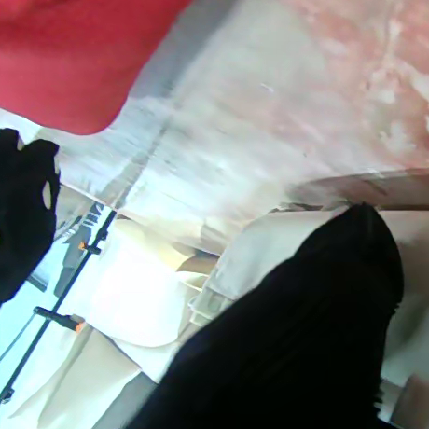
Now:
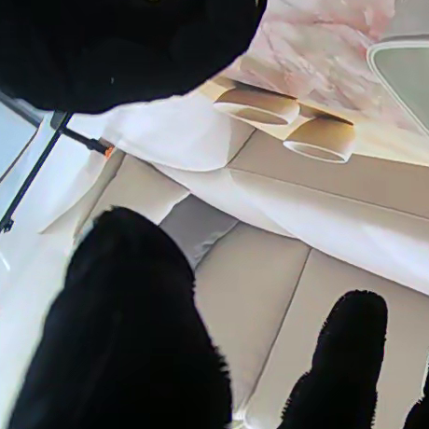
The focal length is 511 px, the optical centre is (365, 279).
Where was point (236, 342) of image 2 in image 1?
out of view
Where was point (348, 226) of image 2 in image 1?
hidden
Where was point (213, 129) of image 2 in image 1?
[163, 302]
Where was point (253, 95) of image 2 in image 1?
[200, 266]
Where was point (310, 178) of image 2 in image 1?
hidden
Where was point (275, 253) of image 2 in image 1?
out of view
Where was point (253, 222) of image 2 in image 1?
hidden
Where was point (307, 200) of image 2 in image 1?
hidden
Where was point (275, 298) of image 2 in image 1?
out of view
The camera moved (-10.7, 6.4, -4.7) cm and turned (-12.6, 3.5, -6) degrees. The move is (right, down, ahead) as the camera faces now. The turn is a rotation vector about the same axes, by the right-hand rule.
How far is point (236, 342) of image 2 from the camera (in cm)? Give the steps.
In image 1: out of view, so can't triangulate
Estimated depth ≈ 59.8 cm
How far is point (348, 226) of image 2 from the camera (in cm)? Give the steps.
In image 1: hidden, so can't triangulate
Estimated depth ≈ 57.9 cm
